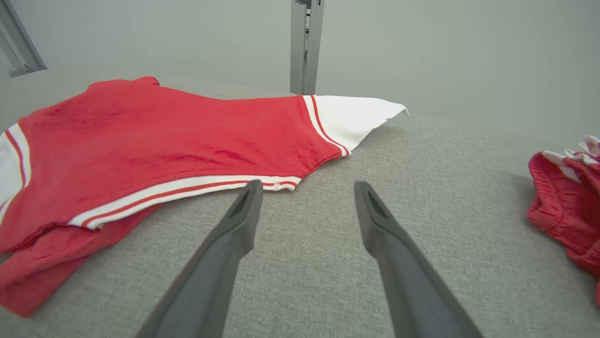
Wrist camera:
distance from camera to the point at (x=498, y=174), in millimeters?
Looks like 250 millimetres.
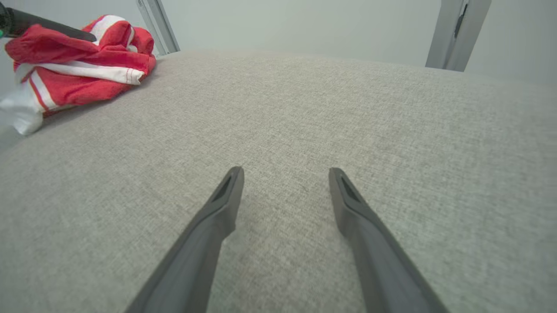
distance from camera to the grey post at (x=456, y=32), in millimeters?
Looks like 401 millimetres.
